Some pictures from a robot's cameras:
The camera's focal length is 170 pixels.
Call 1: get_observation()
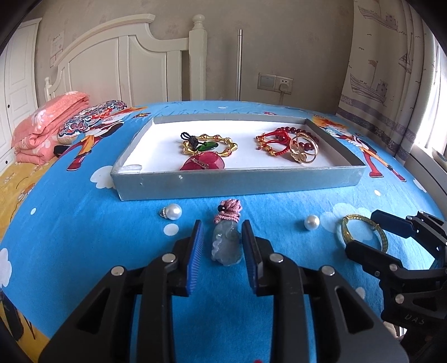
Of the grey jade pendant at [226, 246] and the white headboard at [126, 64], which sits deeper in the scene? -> The white headboard
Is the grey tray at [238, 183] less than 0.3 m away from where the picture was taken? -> Yes
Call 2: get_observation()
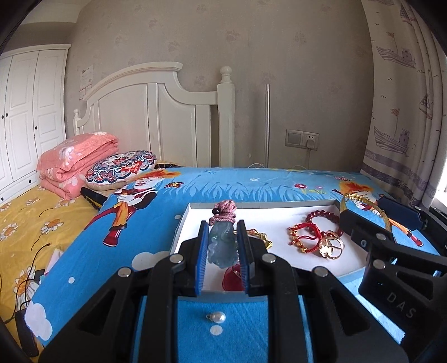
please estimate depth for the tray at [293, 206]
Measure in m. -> Approximately 0.298 m
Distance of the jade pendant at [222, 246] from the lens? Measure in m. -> Approximately 0.114 m
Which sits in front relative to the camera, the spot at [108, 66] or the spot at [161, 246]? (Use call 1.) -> The spot at [161, 246]
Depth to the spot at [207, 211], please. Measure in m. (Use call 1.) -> Approximately 0.148 m
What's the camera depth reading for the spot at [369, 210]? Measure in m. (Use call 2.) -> Approximately 0.297 m
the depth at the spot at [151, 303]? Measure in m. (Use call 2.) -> Approximately 0.049 m
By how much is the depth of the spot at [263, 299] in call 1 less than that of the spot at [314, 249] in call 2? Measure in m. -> 0.117 m
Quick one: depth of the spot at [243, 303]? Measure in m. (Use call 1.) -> Approximately 0.088 m
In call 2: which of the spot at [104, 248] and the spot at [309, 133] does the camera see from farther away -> The spot at [309, 133]
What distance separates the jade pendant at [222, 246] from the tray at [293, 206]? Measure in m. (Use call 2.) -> Approximately 0.227 m
